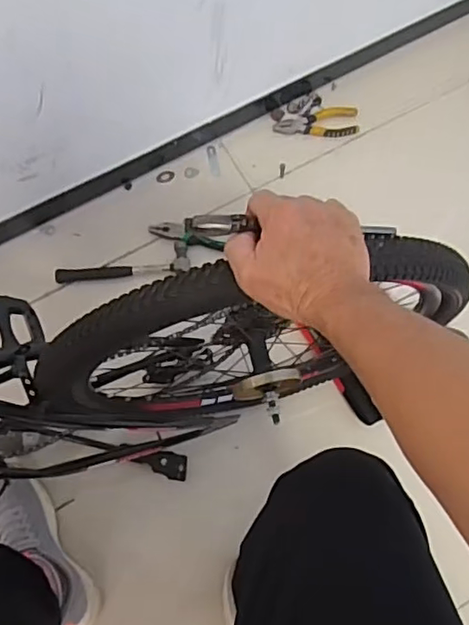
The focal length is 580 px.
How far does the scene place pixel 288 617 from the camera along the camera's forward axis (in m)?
0.409

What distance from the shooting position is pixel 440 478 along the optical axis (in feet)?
0.989

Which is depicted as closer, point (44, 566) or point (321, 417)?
point (44, 566)

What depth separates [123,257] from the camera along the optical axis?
41.98 inches

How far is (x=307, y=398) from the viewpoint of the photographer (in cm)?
97.0

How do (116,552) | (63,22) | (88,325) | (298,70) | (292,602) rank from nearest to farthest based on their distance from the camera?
(292,602)
(88,325)
(63,22)
(116,552)
(298,70)

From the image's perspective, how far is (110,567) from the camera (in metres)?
0.909

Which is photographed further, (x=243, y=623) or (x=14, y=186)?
(x=14, y=186)

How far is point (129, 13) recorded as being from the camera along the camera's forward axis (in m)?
0.814

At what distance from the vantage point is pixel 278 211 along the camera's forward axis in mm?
460

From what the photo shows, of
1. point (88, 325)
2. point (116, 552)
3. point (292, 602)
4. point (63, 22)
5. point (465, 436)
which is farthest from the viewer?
point (116, 552)

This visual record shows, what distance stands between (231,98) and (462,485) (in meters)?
0.919

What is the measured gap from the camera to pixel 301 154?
1.130 meters

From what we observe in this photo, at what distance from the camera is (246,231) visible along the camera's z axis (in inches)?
19.01

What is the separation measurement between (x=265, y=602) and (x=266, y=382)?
1.025 ft

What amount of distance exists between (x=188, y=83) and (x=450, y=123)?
522mm

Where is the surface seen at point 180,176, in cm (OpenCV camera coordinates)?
(-9.5, -24.3, 111.6)

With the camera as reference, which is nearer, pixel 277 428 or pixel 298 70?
pixel 277 428

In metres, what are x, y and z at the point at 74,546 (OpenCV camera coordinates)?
(-0.255, 0.379, 0.914)

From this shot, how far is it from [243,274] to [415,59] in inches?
36.26

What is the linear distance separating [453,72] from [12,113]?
831 millimetres

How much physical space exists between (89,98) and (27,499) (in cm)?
60.5

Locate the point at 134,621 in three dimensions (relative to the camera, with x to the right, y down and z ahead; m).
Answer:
(-0.158, 0.492, 0.886)
